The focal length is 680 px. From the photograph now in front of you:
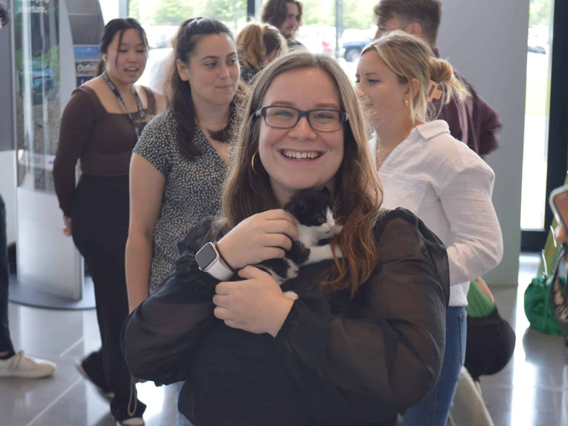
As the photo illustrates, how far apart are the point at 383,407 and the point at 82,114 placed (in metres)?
2.58

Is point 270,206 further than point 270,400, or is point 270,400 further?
point 270,206

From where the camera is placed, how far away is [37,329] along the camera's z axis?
4801 mm

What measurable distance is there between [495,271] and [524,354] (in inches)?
63.9

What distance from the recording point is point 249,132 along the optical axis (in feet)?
4.88

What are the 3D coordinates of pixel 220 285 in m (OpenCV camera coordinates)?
(-0.12, 0.13, 1.25)

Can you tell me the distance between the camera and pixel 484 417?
2185 millimetres

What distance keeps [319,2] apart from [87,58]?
276 cm

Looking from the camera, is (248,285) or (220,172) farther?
(220,172)

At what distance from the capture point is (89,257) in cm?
328

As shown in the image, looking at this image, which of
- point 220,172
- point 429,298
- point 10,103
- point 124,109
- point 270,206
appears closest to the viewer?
point 429,298

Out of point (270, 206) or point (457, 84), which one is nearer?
point (270, 206)

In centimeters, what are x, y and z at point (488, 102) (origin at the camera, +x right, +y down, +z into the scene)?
(176, -95, 592)

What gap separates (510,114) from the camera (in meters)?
5.94

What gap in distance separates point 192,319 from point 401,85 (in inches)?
48.0

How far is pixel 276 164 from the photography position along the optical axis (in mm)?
1376

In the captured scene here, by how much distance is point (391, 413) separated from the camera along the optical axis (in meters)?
1.20

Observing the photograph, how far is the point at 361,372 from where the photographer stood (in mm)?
1118

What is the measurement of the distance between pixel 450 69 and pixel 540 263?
14.2 feet

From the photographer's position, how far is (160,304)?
1.29 m

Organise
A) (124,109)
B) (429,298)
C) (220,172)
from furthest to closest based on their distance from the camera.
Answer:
(124,109)
(220,172)
(429,298)

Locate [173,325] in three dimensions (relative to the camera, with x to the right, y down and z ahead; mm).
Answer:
(-204, 207, 1261)

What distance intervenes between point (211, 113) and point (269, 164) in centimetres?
93
